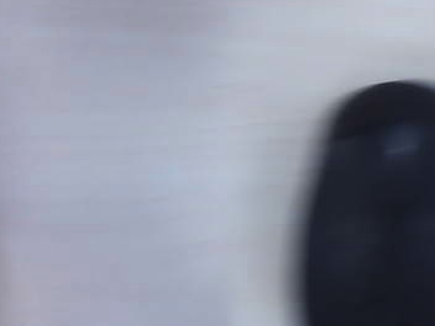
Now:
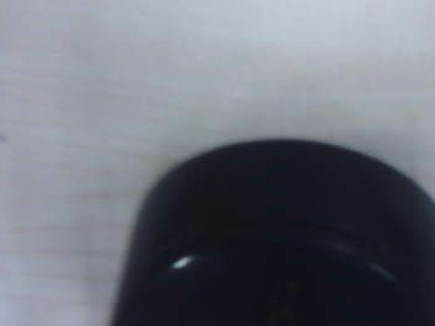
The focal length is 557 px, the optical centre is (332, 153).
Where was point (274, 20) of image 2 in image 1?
[387, 24]
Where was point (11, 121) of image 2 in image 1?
[241, 80]
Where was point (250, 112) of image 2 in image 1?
[371, 76]
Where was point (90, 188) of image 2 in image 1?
[279, 119]
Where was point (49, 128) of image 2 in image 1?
[261, 84]
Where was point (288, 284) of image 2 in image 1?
[395, 150]
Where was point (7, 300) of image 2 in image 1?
[226, 185]
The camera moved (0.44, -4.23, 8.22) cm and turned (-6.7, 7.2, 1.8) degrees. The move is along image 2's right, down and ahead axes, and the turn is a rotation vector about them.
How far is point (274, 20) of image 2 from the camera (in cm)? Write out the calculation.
In image 1: (387, 24)
Lens distortion: small
With the camera's turn undone = (387, 24) rotated by (6.7, -7.2, -1.8) degrees = (312, -47)
Parallax in y = -47 - 20 = -67 px
Pixels from centre = -47 - 153 = -200 px
Depth = (focal length * move down - pixels from centre * move ahead) / parallax = (557 * (-4.23) - (-200) * 8.22) / (-67) = (-2356.11 - (-1644)) / (-67) = -712.11 / (-67) = 10.6 cm
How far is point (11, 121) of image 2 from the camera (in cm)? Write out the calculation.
In image 1: (241, 80)
Lens distortion: small
With the camera's turn undone = (241, 80) rotated by (6.7, -7.2, -1.8) degrees = (161, 13)
Parallax in x = 161 - 11 = 150 px
Pixels from centre = 161 - 332 = -171 px
Depth = (focal length * move right - pixels from centre * move ahead) / parallax = (557 * 0.44 - (-171) * 8.22) / 150 = (245.08 - (-1405.62)) / 150 = 1650.7 / 150 = 11.0 cm
